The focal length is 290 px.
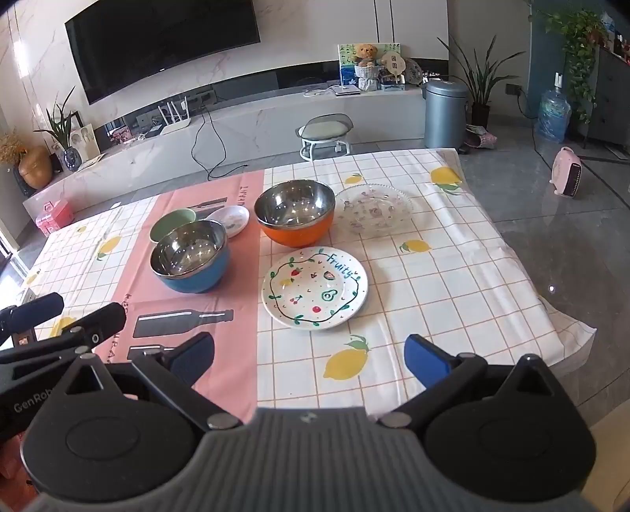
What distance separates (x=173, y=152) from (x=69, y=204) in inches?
40.05

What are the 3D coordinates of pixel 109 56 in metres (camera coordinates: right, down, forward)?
(-1.228, -1.284, 1.140)

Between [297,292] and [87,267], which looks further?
[87,267]

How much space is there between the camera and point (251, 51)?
1388 millimetres

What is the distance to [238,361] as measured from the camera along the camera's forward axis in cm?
35.0

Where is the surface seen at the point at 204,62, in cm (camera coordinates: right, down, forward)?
(-63.9, -123.5, 139.4)

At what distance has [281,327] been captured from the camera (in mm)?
380

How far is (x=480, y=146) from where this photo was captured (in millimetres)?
1416

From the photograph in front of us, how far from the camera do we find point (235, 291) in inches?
17.06

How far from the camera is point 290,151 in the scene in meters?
1.64

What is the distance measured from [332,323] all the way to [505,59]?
7.138 feet

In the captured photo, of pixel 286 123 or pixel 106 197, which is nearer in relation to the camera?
pixel 286 123

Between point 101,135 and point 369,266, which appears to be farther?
point 101,135

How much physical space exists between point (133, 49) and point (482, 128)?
2182mm

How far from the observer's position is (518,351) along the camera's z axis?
29.4cm

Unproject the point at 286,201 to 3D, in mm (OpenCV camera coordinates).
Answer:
(-40, -107, 485)

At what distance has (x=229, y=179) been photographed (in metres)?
0.69

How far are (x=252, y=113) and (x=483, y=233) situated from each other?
4.673 feet

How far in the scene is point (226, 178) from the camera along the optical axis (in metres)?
0.69

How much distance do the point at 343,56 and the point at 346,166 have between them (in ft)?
4.22

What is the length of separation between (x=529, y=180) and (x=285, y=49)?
5.146ft

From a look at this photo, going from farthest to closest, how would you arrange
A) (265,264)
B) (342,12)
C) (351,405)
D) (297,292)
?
1. (342,12)
2. (265,264)
3. (297,292)
4. (351,405)

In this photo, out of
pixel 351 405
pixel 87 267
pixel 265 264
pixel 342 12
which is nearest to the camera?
pixel 351 405
